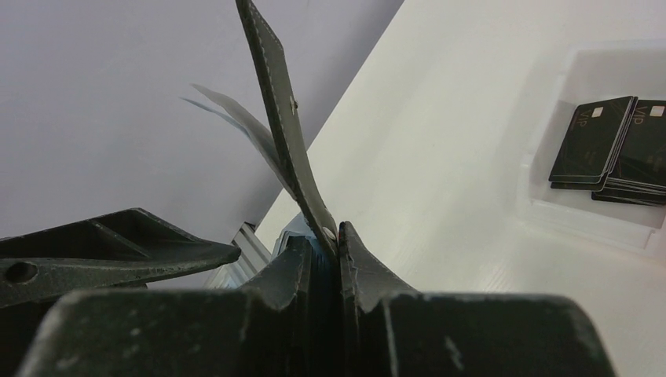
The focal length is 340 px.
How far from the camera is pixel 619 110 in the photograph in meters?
0.339

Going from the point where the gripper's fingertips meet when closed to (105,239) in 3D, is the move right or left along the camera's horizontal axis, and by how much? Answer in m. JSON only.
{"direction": "left", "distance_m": 0.111}

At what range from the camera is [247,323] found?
3.2cm

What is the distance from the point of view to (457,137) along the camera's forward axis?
46.6cm

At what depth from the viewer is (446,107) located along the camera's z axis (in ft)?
1.620

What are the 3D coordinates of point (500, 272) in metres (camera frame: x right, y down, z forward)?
(0.188, 0.092, 0.376)

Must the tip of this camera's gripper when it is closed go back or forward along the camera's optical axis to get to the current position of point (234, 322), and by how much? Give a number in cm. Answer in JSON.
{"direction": "back", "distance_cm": 11.7}

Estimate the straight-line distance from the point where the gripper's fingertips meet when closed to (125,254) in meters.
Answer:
0.100

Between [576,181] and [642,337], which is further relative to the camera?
[576,181]

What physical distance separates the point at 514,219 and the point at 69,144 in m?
0.577

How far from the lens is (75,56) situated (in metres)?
0.421

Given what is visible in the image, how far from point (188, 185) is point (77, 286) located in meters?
0.471

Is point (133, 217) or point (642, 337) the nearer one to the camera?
point (133, 217)

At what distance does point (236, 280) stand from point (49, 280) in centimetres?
52.7

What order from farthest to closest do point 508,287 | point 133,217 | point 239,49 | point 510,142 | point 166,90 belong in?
1. point 239,49
2. point 166,90
3. point 510,142
4. point 508,287
5. point 133,217

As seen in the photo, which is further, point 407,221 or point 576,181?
point 407,221

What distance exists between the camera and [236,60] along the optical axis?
541 mm

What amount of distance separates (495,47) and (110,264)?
1.725 feet

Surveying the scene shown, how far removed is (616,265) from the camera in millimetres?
318

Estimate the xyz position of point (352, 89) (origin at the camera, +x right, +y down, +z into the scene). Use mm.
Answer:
(39, -187, 631)

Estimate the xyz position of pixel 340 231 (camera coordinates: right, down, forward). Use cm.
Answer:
(0.4, 1.6, 13.0)

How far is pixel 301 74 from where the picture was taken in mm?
620

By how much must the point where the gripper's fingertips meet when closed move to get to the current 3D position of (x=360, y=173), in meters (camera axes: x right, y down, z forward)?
(0.048, -0.043, 0.400)

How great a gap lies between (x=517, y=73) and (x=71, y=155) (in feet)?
2.014

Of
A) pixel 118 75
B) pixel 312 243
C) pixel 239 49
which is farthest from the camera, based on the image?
pixel 239 49

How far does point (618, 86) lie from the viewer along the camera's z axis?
0.345 m

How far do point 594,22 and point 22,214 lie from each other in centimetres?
77.9
